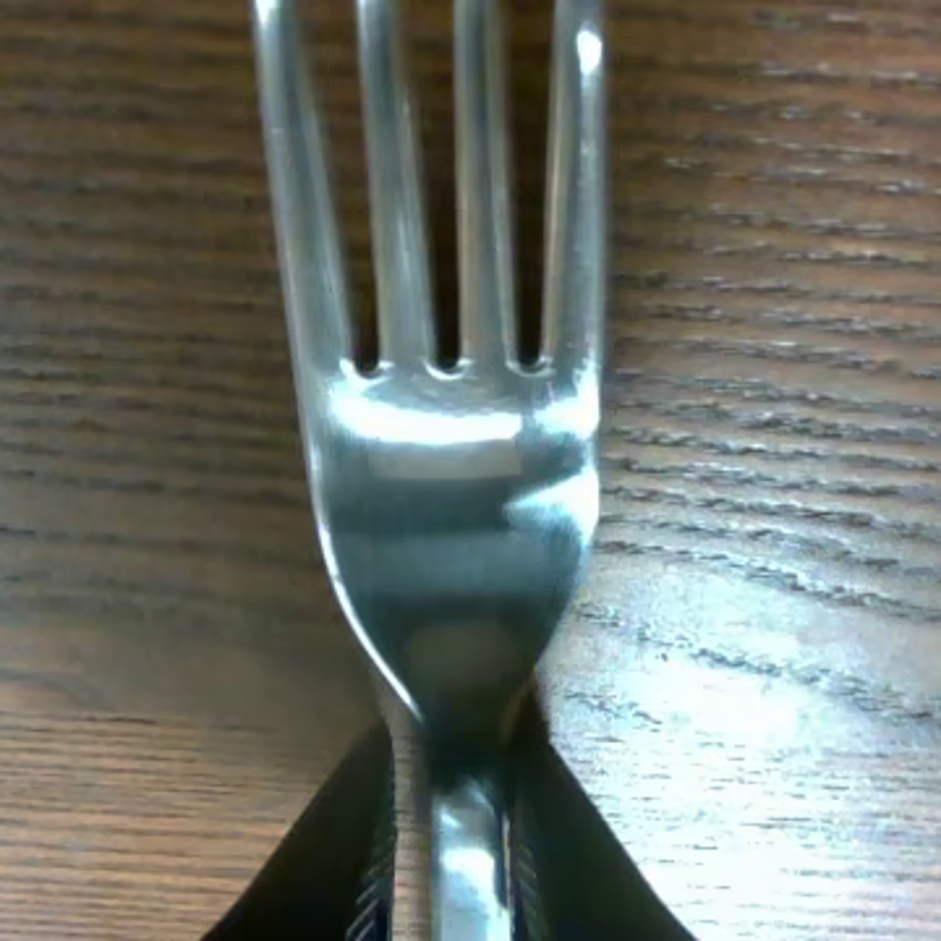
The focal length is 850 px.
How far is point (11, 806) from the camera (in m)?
0.099
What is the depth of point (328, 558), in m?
0.082
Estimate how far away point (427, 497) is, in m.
0.079
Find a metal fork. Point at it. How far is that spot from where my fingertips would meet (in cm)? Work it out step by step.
Where the fingertips would meet: at (442, 778), depth ~ 9.5 cm
Metal fork: at (448, 445), depth ~ 7.7 cm
Forward = object depth - fingertip depth = 7.7 - 9.5 = -1.8 cm
Right of the fingertips ~ 0.1 cm
Down from the fingertips ~ -3.7 cm
Straight-line distance = sqrt(forward**2 + right**2 + down**2) = sqrt((-1.8)**2 + 0.1**2 + (-3.7)**2) = 4.1 cm
